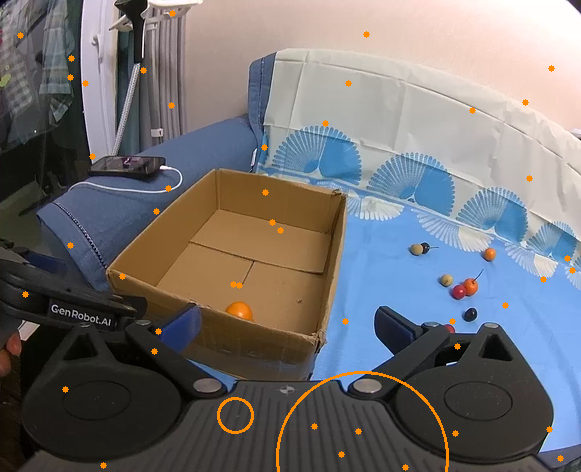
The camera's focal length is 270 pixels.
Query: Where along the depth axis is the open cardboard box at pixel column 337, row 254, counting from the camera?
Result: 36.9 cm
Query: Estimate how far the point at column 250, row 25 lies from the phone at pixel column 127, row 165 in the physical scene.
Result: 76.6 cm
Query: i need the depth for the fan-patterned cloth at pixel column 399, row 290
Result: 49.7 cm
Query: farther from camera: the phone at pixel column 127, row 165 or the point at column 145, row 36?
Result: The point at column 145, row 36
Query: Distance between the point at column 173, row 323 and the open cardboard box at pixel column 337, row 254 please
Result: 29.1 cm
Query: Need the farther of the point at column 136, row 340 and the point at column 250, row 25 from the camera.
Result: The point at column 250, row 25
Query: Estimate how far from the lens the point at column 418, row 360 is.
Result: 6.6 cm
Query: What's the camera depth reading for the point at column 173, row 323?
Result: 10.1 cm
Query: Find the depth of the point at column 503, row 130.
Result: 56.1 cm
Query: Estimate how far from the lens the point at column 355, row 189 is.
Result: 78.4 cm
